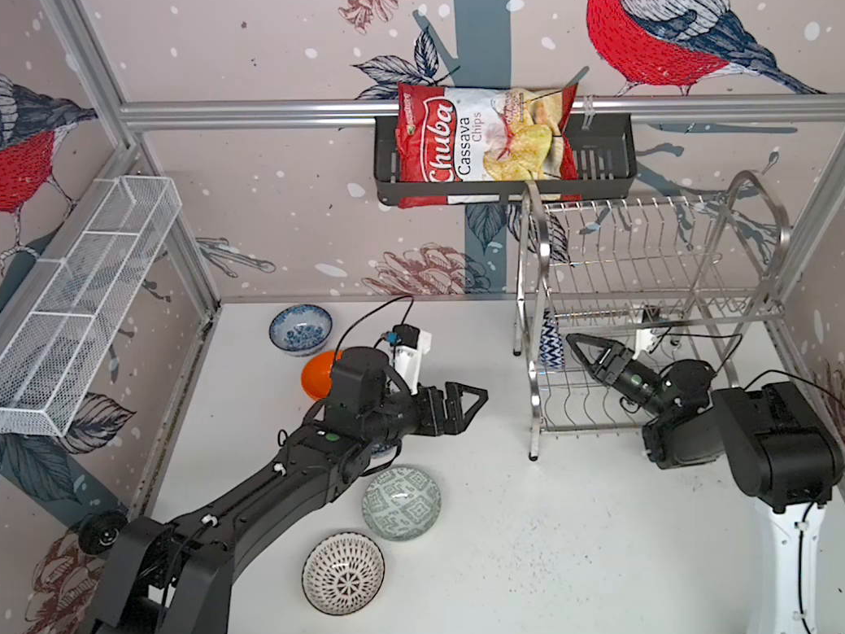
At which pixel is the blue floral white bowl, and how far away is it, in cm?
(301, 329), 117.7 cm
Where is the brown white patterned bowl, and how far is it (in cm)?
(342, 572), 86.0 cm
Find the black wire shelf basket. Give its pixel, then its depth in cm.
(598, 182), 96.4 cm
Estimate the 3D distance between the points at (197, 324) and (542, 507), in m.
0.83
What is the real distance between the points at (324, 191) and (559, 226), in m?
0.46
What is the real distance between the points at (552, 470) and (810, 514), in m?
0.42
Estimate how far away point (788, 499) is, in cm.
61.0
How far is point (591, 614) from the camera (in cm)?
83.7
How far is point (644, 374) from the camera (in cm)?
90.8
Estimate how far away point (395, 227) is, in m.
1.17
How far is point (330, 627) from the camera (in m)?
0.84
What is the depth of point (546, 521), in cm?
92.4
